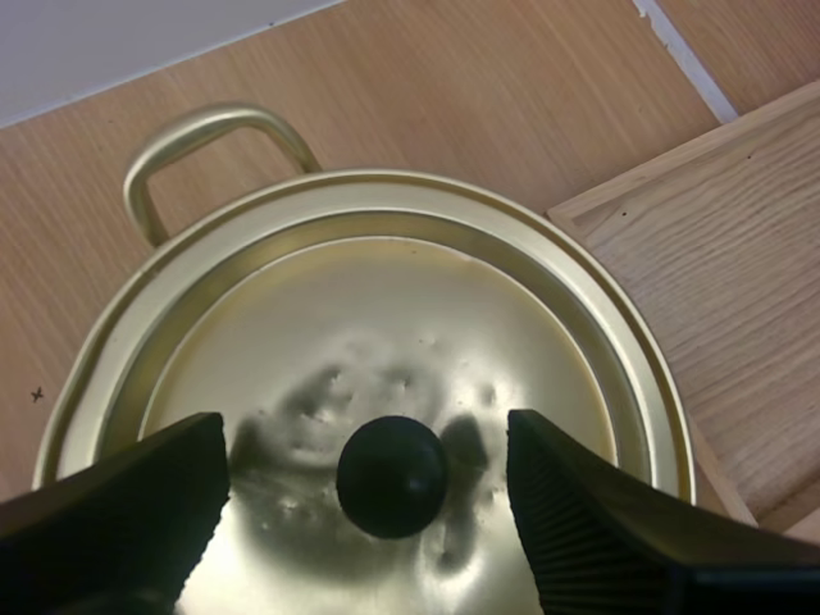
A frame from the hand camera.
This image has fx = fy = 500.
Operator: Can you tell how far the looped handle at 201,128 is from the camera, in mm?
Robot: 130 millimetres
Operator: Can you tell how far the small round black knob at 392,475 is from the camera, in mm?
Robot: 105 millimetres
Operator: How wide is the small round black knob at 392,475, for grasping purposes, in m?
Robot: 0.024 metres
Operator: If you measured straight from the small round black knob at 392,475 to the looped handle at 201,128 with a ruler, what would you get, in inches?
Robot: 3.9 inches
